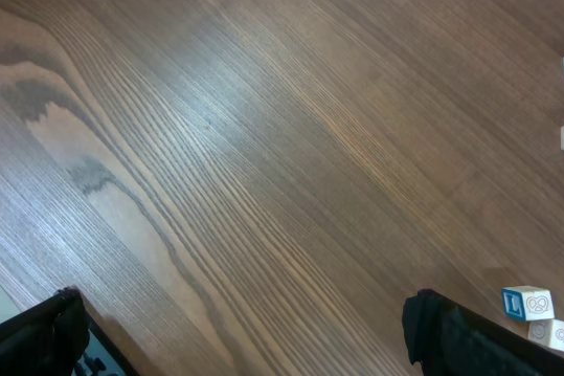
Question: Find: distance between gripper tips and the pale cube near x=527, y=301.
Answer: around 16.0 in

